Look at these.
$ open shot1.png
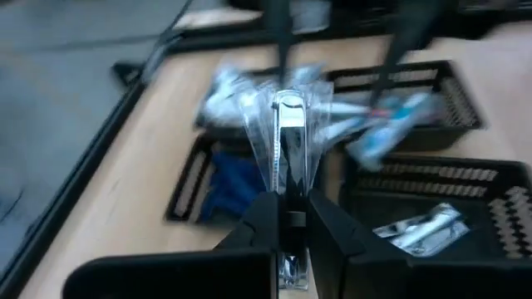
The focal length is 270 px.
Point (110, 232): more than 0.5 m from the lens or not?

no

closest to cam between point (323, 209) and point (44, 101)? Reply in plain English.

That's point (323, 209).

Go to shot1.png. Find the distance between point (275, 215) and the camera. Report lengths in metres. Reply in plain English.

Approximately 0.080 m.

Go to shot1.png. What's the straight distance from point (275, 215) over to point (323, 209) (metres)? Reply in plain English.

That's roughly 0.016 m.

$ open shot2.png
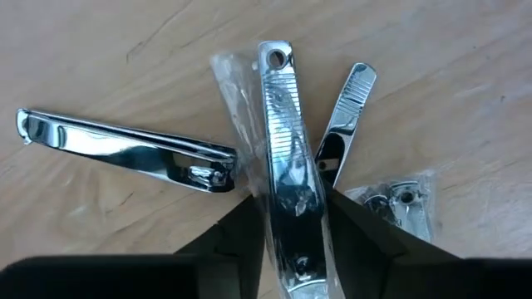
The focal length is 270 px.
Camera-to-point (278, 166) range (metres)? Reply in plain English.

Depth: 0.085 m.

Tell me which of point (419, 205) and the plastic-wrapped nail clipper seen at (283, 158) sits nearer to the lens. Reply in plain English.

I'd say the plastic-wrapped nail clipper seen at (283, 158).

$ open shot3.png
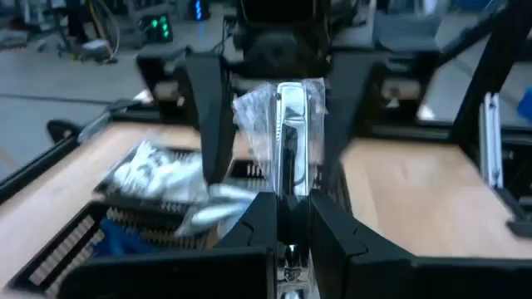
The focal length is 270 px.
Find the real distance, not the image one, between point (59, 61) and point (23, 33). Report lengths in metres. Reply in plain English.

1.083 m

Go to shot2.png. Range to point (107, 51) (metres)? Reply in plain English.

It's roughly 0.092 m from the lens.

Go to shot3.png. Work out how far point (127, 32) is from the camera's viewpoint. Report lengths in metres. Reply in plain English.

4.179 m, roughly.

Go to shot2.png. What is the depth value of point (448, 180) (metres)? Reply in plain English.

It's roughly 0.110 m from the lens.

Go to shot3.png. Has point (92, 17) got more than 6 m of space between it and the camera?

no

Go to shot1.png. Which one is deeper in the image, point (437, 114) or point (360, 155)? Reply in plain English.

Point (437, 114).

